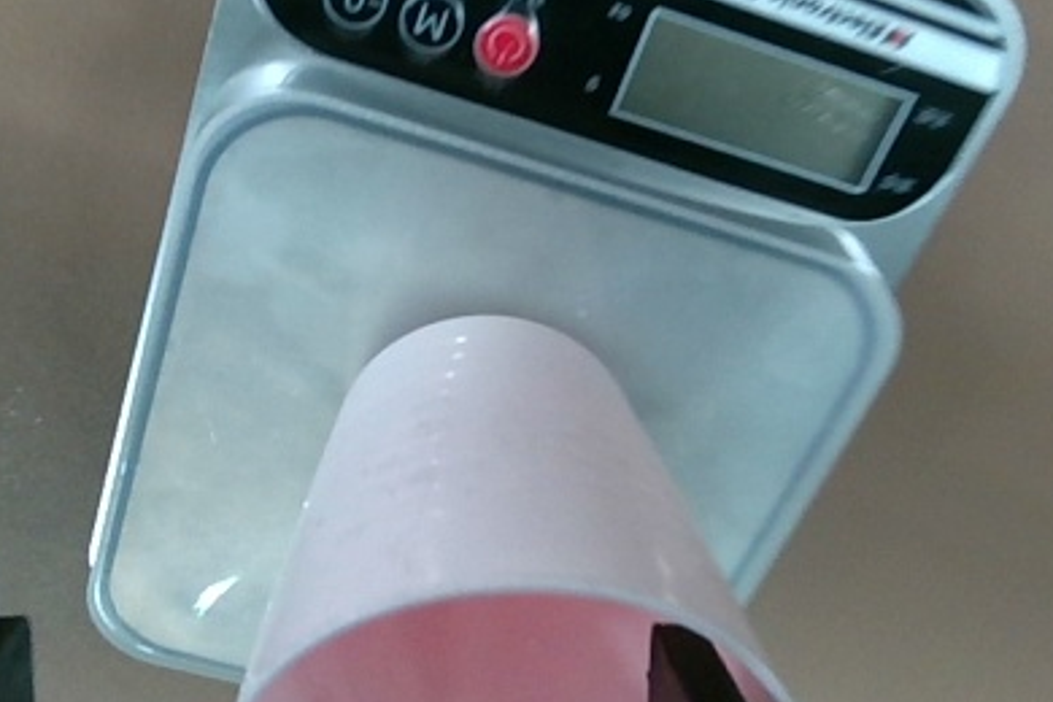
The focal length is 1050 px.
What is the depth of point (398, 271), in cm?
20.6
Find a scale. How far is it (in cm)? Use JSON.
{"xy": [244, 241], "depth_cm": 20.3}
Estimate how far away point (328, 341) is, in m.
0.21
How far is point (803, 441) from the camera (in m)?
0.22
